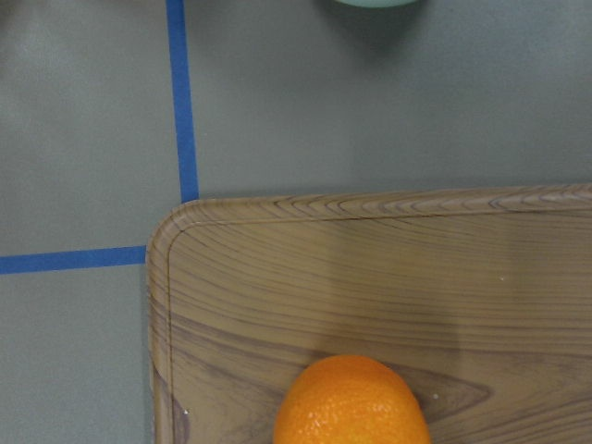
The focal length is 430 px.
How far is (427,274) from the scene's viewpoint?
0.23 m

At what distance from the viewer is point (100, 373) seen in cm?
23.7

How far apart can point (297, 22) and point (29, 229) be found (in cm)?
19.1

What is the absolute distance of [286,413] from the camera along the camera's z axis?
0.19 metres

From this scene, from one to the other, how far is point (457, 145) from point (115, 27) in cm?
20.5

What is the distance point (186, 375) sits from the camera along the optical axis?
0.23 m

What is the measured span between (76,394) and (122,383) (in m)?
0.03

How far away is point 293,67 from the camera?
24.3 cm

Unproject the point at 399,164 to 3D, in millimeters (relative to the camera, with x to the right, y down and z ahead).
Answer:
(57, -34, 241)

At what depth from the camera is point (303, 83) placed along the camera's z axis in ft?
0.80

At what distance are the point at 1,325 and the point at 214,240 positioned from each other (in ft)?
0.42

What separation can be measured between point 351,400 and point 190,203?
0.424 feet

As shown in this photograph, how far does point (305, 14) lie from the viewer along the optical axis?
9.63 inches

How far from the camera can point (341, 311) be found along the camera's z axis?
0.23 meters

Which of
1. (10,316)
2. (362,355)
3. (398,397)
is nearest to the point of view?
(398,397)

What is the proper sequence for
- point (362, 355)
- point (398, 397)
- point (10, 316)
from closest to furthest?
point (398, 397) → point (362, 355) → point (10, 316)

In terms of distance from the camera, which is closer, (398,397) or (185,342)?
(398,397)

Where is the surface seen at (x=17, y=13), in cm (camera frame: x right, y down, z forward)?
(-16.1, -12.1, 24.5)

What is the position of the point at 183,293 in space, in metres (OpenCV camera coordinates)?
(-0.061, 0.037, 0.231)

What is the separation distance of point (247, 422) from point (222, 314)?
0.06 m

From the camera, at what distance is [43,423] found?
23.6 centimetres

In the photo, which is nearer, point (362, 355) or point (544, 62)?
point (362, 355)

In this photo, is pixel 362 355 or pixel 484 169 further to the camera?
pixel 484 169
